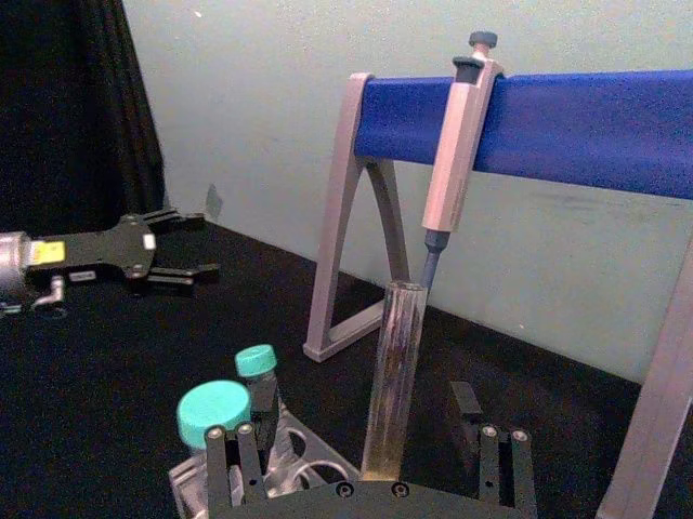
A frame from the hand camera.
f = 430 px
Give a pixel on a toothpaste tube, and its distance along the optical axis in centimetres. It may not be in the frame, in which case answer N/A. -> N/A
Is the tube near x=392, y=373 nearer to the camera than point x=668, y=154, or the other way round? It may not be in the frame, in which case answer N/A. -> The tube near x=392, y=373.
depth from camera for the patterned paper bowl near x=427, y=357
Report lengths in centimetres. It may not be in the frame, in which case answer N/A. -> N/A
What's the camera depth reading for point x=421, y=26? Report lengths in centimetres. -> Approximately 44.4 centimeters.
